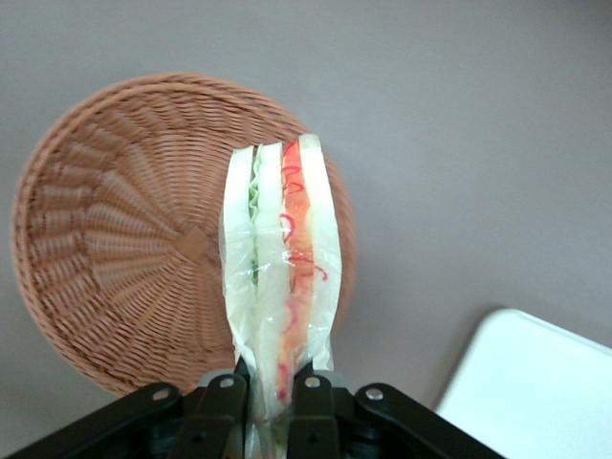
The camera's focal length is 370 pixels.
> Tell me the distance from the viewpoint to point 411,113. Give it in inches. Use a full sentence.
In this image, the depth of point 411,113 is roughly 14.1 inches.
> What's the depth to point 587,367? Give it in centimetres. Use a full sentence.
The z-distance from the camera to point 587,367 is 39.4 centimetres.
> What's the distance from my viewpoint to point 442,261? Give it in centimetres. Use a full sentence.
Point 442,261 lies at roughly 37.8 centimetres from the camera.
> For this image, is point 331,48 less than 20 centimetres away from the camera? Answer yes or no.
No
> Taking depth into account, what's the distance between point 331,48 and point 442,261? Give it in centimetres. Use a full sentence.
The 3D distance between point 331,48 and point 442,261 comes to 23.6 centimetres.
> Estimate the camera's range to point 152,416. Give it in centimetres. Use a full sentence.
Point 152,416 is at a depth of 10.1 centimetres.
